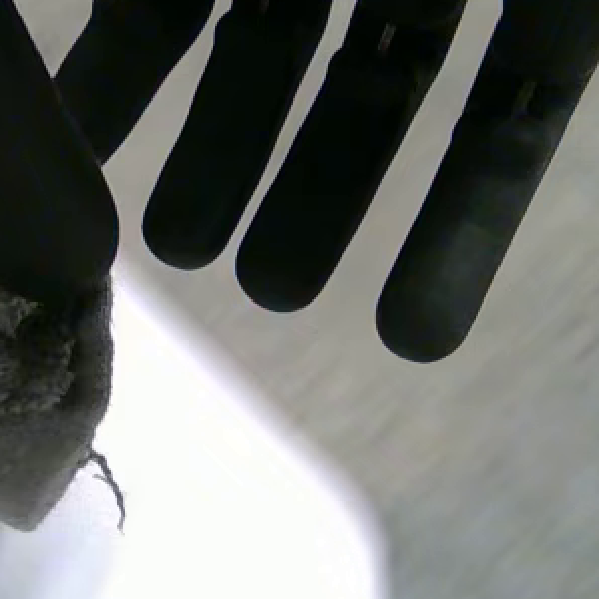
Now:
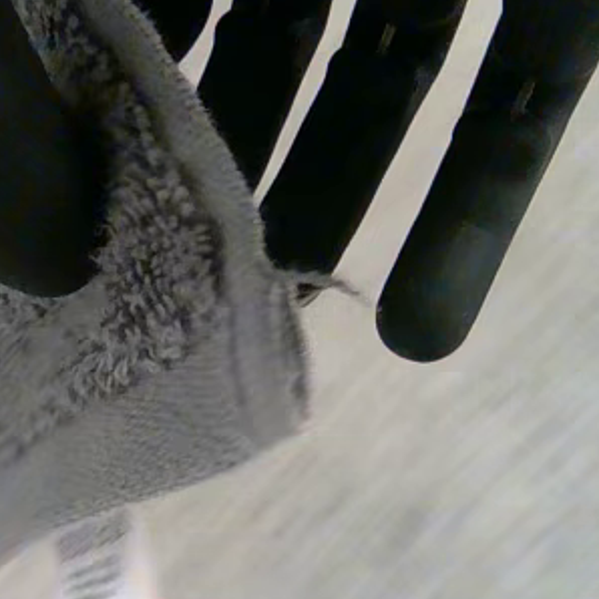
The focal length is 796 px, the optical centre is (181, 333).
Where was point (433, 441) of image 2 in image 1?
out of view
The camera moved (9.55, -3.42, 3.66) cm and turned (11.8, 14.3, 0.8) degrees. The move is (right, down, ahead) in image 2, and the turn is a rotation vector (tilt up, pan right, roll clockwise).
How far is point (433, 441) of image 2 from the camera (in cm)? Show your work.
Match in image 1: out of view, so can't triangulate
Depth by eye ≈ 56.4 cm
